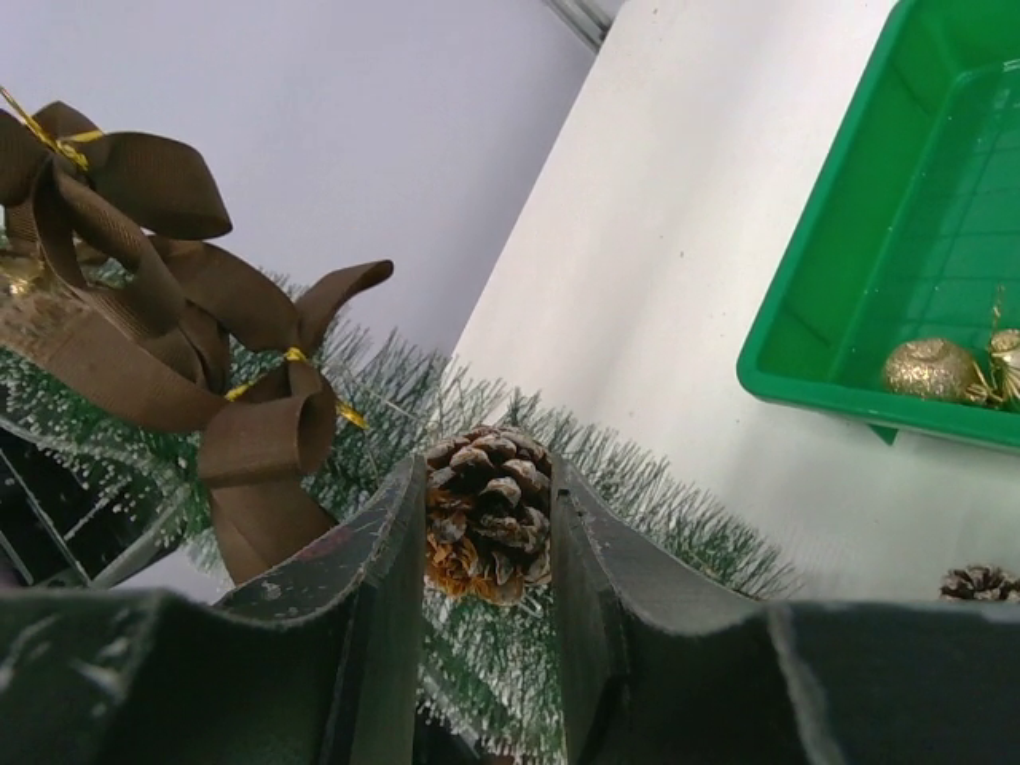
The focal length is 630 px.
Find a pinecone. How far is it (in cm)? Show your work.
Pixel: (490, 474)
Opposite edges: (488, 426), (488, 600)
Span in pixels = 600 − 426 = 174 px
Real span ≈ 4.0 cm
Depth = focal length × real span / span in pixels = 630 × 4.0 / 174 = 14.5 cm
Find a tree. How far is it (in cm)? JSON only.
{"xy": [419, 391], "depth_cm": 20.6}
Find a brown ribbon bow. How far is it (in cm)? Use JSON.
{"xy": [129, 341], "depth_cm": 13.6}
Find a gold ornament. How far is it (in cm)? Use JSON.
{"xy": [936, 370], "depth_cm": 27.4}
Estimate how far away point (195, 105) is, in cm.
59.7
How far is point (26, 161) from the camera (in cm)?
12.4
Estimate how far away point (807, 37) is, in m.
0.478
